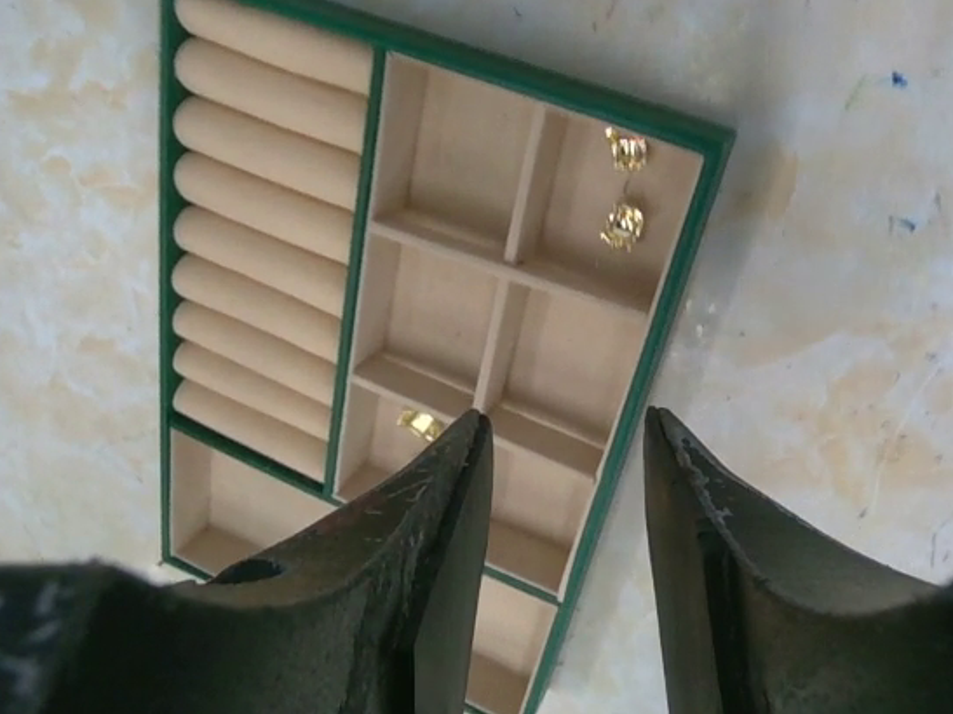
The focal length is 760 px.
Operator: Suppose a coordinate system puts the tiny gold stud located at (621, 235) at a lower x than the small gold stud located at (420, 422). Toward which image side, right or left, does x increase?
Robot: left
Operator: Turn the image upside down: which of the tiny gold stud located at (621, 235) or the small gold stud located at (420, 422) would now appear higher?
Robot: the small gold stud
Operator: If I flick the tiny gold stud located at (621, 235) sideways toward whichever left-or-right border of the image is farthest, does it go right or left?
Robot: left
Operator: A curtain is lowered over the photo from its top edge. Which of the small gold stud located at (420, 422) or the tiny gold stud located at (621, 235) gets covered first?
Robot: the tiny gold stud
